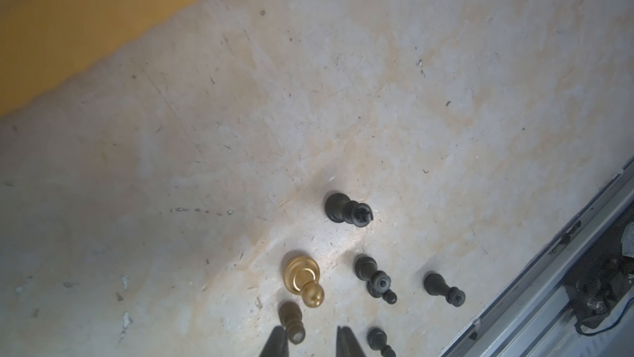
[INFO] hand lateral shift for the small black pawn @ x=375, y=335: right: 0.054 m
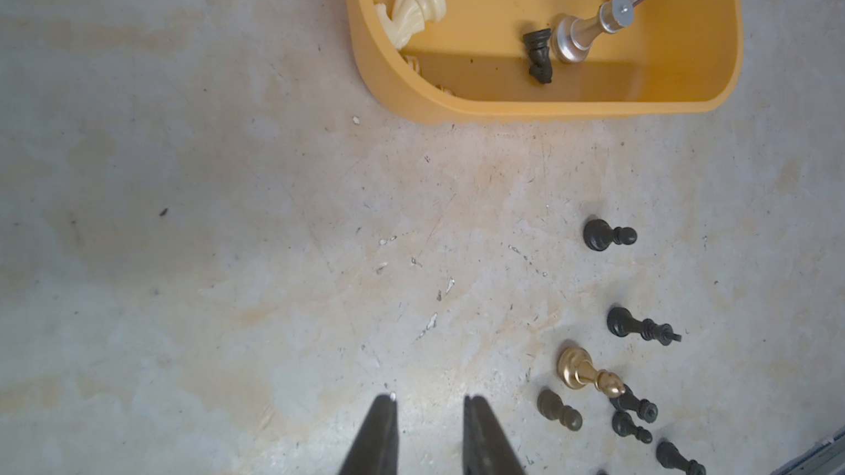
[INFO] hand lateral shift for the small black pawn @ x=600, y=236: right: 0.124 m
